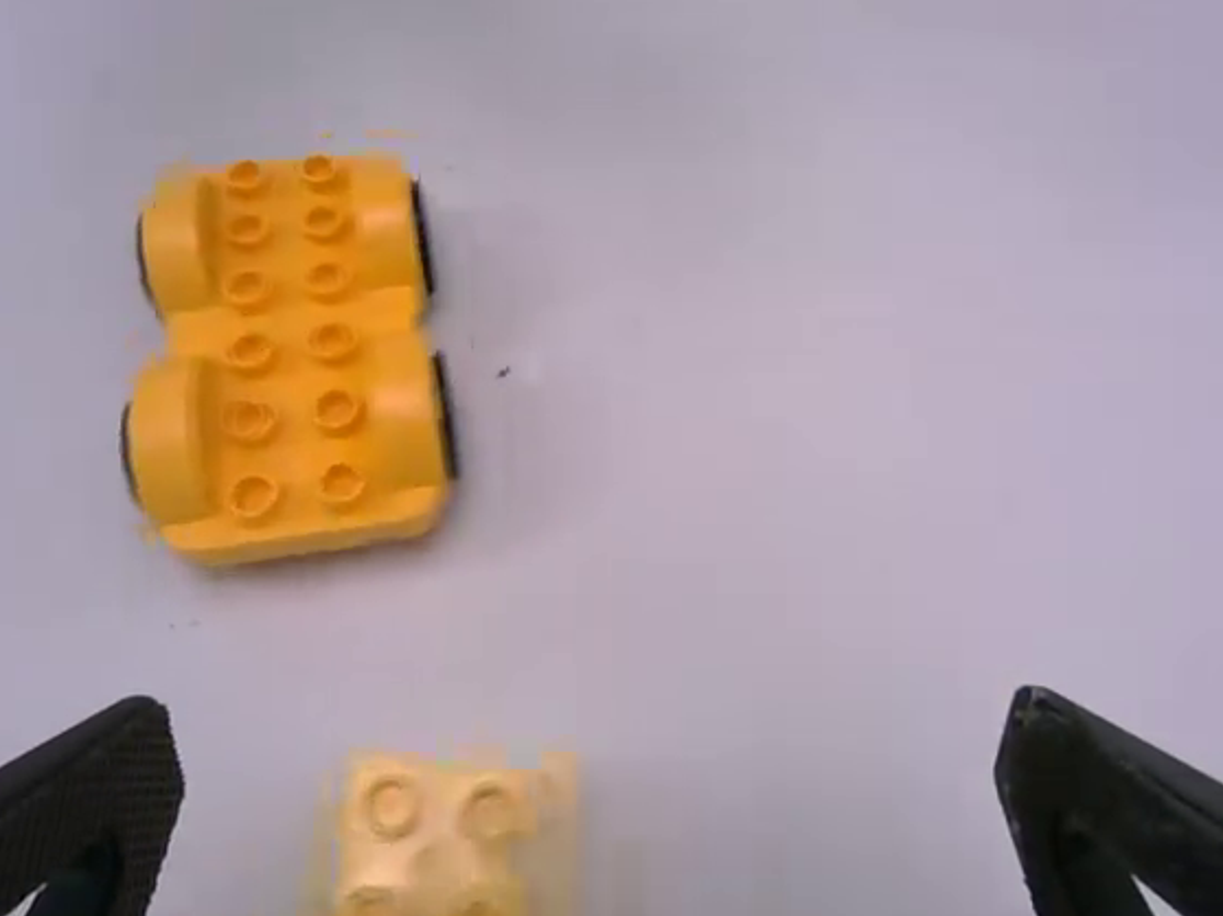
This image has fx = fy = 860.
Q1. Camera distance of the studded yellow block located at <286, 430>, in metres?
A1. 0.165

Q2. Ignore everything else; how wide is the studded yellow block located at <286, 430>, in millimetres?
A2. 52

